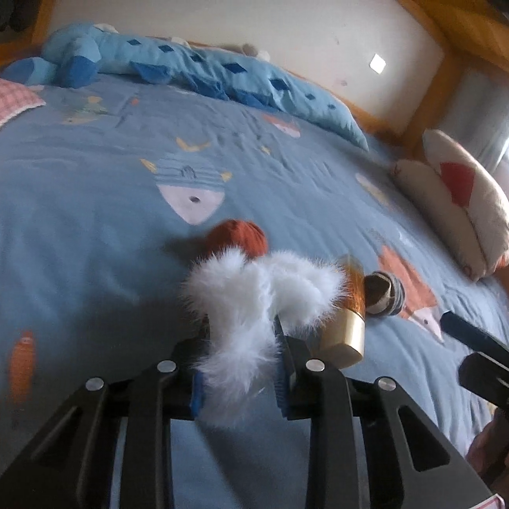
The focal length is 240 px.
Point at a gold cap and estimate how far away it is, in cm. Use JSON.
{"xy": [345, 338], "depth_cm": 15.3}
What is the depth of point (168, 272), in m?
0.176
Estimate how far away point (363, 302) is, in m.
0.193
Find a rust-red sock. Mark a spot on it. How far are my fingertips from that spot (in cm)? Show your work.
Where the fingertips would meet: at (239, 324), depth ≈ 13.1 cm
Rust-red sock: at (239, 235), depth ≈ 16.6 cm
Ahead = object depth - fingertip depth = 16.6 - 13.1 = 3.5 cm
Right of the fingertips ≈ 0.0 cm
Down from the fingertips ≈ -5.3 cm
Total distance = sqrt(ahead^2 + right^2 + down^2) = sqrt(3.5^2 + 0.0^2 + (-5.3)^2) = 6.4 cm
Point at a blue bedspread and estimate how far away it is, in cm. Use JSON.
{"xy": [63, 235], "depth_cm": 15.9}
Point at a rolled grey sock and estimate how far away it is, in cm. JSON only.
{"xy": [384, 294], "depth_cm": 20.4}
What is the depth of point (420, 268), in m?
0.352
